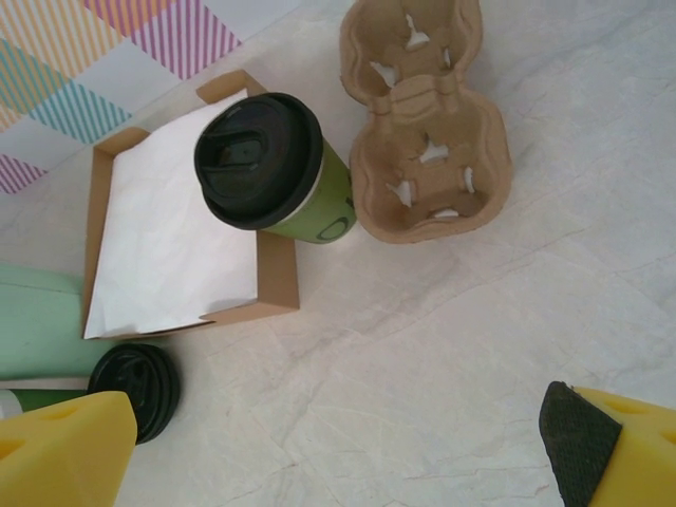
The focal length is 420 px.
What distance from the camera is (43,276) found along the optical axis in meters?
0.375

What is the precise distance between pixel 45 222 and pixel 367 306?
48.5cm

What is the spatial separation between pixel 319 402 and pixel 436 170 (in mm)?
201

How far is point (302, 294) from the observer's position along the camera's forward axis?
1.151 feet

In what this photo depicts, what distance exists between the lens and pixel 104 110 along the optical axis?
49.9 cm

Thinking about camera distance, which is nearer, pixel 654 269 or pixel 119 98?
pixel 654 269

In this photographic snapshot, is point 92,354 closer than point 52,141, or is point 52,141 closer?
point 92,354

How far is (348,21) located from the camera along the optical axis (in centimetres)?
33.0

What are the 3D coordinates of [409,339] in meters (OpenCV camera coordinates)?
(0.055, 0.062, 0.302)

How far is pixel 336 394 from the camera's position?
12.54 inches

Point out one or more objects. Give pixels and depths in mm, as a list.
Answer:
- lid (257, 158): 244 mm
- coffee cup (317, 201): 260 mm

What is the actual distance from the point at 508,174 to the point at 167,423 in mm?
345

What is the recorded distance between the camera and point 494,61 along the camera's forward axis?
317 mm

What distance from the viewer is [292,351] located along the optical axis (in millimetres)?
344

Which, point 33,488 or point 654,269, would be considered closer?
point 33,488

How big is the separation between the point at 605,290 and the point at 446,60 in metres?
0.210

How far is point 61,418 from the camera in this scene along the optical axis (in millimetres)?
76

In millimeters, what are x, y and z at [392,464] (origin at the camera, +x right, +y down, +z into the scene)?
(42, 146, 289)
